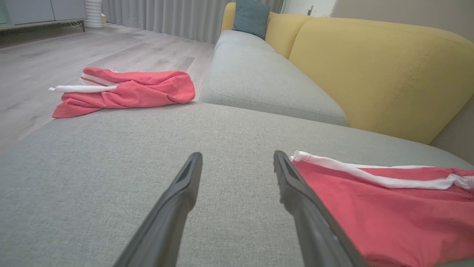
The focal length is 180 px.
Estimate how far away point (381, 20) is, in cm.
100.4
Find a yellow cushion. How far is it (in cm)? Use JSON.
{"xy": [392, 69], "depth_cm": 57.1}
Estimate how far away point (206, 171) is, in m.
0.240
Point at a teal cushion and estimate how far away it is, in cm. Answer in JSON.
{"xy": [252, 11], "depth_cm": 233.4}
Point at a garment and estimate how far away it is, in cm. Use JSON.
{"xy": [407, 225], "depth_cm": 21.9}
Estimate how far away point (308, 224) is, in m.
0.066
